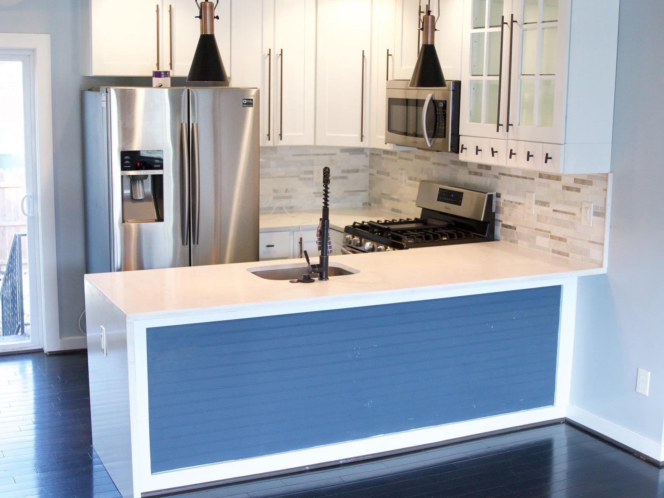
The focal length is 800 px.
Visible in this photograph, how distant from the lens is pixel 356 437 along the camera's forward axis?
389 centimetres

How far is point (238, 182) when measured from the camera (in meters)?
5.08

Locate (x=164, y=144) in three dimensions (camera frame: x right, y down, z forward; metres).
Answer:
(-1.02, -0.63, 4.87)

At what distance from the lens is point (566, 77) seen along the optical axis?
390 cm

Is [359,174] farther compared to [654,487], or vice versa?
[359,174]

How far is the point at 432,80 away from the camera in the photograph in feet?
11.7

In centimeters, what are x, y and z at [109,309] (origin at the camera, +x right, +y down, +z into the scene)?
(-97, 27, 350)

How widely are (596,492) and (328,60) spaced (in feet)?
10.9

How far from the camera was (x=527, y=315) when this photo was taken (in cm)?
425

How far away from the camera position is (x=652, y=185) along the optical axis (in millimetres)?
3834

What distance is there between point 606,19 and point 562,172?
78 centimetres

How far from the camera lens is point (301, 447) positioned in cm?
378

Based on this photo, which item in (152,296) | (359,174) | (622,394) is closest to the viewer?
(152,296)

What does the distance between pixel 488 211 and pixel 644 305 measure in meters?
1.22

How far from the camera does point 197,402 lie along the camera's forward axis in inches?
139

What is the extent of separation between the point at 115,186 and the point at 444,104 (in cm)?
202

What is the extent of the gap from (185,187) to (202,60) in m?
1.70

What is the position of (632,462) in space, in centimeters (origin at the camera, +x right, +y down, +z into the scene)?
(148, 105, 394)

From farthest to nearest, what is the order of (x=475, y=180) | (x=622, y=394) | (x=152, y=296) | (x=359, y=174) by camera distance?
(x=359, y=174) → (x=475, y=180) → (x=622, y=394) → (x=152, y=296)

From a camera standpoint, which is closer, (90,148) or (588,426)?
(588,426)

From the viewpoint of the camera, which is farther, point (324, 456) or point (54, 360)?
point (54, 360)

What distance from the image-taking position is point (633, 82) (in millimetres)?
3920

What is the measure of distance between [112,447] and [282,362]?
857mm
